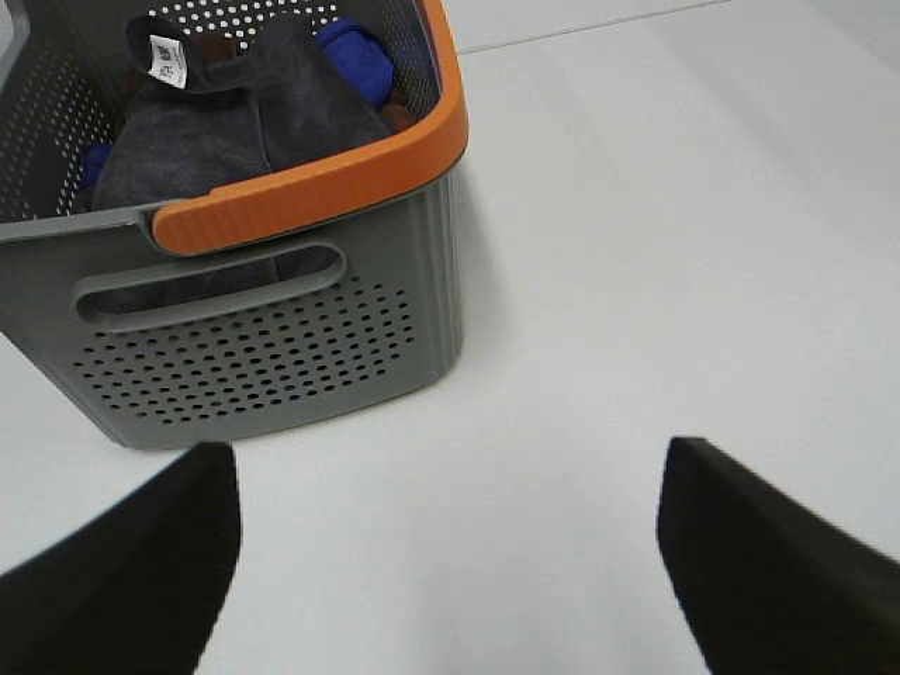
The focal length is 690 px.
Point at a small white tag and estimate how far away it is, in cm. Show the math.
Position in the image: (168, 59)
Edge pixels: (167, 83), (169, 38)
Size in the image = sqrt((169 - 167)^2 + (83 - 38)^2) = 45 px
Real size: about 3.0 cm
Distance from the camera = focal length * real size / size in the image = 690 * 3.0 / 45 = 46.0 cm
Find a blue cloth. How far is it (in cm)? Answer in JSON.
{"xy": [359, 51], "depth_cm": 54.5}
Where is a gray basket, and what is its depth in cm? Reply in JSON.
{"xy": [283, 353], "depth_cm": 36.8}
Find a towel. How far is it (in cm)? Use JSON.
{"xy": [224, 132], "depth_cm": 48.6}
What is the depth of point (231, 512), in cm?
11.5
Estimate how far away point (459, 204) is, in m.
0.558
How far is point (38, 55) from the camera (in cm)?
48.2
